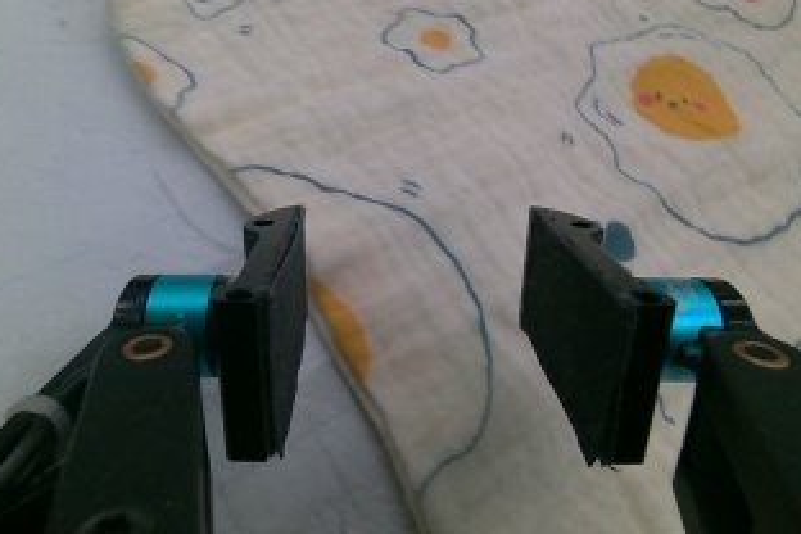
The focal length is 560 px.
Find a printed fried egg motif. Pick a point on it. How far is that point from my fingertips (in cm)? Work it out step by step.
Where the fingertips would meet: pixel (409, 263), depth ≈ 11.4 cm
Printed fried egg motif: pixel (712, 139), depth ≈ 16.8 cm
Ahead = object depth - fingertip depth = 16.8 - 11.4 = 5.4 cm
Right of the fingertips ≈ 9.6 cm
Down from the fingertips ≈ -3.4 cm
Total distance = sqrt(ahead^2 + right^2 + down^2) = sqrt(5.4^2 + 9.6^2 + (-3.4)^2) = 11.5 cm
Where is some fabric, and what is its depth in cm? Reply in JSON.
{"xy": [419, 75], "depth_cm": 16.4}
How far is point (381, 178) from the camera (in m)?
0.143
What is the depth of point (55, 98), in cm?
14.1
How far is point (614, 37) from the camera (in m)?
0.187
